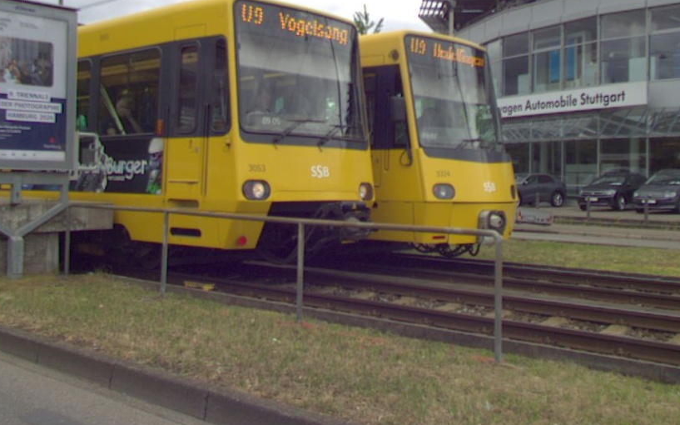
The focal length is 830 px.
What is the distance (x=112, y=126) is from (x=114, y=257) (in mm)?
1828

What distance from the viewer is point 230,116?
1128 cm

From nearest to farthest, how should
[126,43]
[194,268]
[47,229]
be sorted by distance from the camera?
1. [47,229]
2. [126,43]
3. [194,268]

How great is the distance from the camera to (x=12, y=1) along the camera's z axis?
9.51 meters

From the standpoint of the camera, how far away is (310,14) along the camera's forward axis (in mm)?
10737

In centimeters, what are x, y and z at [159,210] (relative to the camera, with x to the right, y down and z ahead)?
(-193, -2, 884)

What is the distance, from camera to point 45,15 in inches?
389

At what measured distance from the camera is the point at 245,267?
12300 mm

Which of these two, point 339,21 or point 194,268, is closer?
point 339,21

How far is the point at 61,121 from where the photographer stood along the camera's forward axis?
10.1m

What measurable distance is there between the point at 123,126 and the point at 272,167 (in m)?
2.82

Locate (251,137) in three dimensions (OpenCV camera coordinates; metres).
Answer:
(-1.06, -0.89, 9.87)

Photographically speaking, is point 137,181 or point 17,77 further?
point 137,181

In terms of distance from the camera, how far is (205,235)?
9886 mm

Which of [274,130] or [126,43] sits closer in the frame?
[274,130]

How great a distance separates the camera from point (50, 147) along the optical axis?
9.99 meters

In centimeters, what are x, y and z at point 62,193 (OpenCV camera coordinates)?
(-345, -23, 1023)

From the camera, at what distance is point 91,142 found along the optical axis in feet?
37.2

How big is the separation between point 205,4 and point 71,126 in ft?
7.35

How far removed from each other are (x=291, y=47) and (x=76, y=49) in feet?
8.91

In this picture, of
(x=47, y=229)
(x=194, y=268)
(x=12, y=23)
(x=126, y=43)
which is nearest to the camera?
(x=12, y=23)

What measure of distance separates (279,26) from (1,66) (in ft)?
11.1

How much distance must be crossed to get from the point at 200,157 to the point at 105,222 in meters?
1.82
